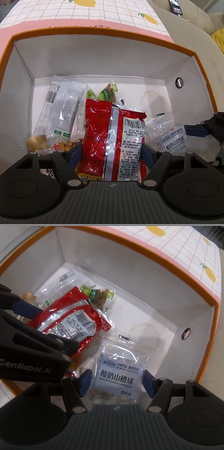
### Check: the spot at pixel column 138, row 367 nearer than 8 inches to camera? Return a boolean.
True

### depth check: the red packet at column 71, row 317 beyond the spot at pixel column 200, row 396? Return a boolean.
True

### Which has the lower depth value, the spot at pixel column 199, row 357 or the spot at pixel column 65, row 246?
The spot at pixel column 199, row 357.

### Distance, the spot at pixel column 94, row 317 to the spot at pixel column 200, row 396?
5.5 inches.

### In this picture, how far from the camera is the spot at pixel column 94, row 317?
6.3 inches.

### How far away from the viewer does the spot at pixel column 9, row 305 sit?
4.3 inches.

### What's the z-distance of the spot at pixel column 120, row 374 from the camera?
5.0 inches.

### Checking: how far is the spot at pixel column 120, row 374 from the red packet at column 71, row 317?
3.3 inches.

